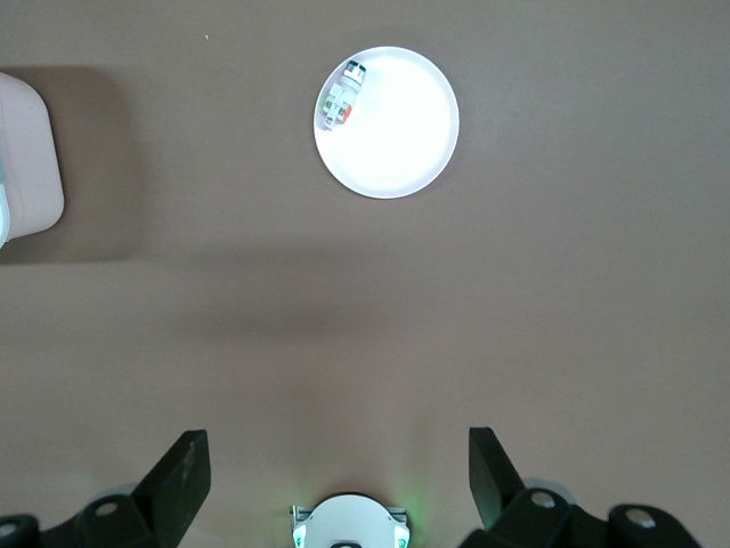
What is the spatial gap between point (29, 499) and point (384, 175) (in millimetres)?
776

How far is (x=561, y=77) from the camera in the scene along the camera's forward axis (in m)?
0.553

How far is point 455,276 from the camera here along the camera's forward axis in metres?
0.616

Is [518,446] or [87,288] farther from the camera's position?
[518,446]

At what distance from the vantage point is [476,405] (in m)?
0.661

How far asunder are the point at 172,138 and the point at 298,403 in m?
0.414

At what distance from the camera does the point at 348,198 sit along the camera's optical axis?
0.595 meters

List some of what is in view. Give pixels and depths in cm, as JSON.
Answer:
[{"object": "round pink plate", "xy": [394, 160], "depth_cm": 57.9}]

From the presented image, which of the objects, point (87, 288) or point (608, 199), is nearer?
point (608, 199)

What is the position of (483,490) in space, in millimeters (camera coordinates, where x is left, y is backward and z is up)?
(-35, -132, -65)

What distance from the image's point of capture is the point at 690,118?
560 mm

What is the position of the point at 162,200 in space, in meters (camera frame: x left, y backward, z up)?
(0.281, -0.601, 0.103)

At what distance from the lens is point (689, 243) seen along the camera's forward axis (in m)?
0.597

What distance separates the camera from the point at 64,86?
57.0 centimetres

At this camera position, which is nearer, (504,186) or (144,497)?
(144,497)

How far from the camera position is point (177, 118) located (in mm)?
576

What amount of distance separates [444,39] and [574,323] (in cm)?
42.2

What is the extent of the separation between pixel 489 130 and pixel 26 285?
2.253 feet
